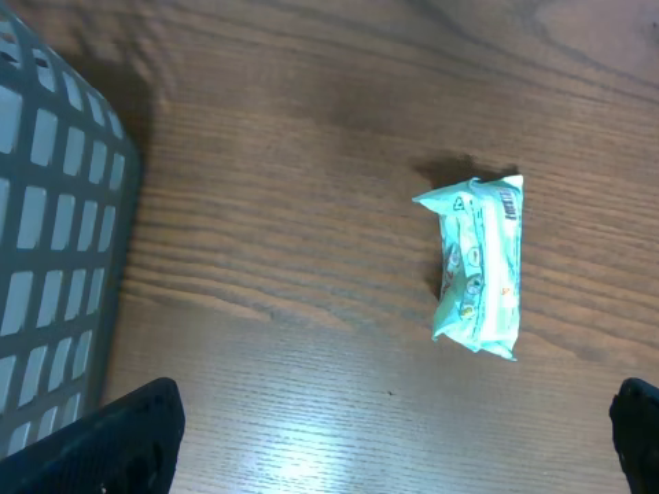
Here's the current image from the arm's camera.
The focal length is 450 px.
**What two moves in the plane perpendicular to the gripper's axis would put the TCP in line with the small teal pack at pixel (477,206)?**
5.3 centimetres right; 2.8 centimetres down

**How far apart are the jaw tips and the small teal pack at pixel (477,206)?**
20.2 centimetres

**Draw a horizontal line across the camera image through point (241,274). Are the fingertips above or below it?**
below

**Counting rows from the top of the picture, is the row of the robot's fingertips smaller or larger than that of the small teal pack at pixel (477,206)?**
larger

